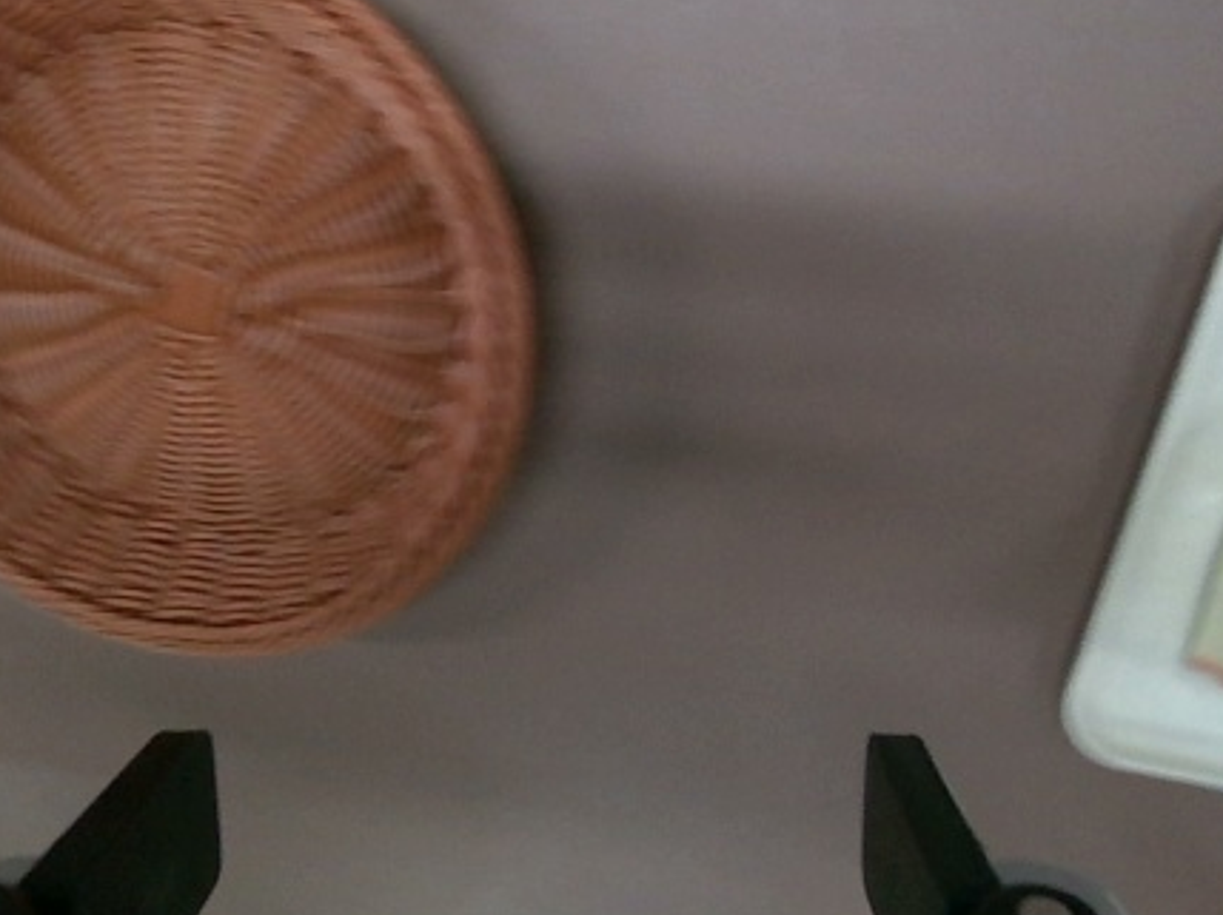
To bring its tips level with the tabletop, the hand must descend 30.7 cm.
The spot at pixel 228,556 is 2.4 cm above the tabletop.
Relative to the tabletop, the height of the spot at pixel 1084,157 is 0.0 cm.
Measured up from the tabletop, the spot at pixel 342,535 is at 2.5 cm.
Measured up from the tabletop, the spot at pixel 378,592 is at 5.4 cm.
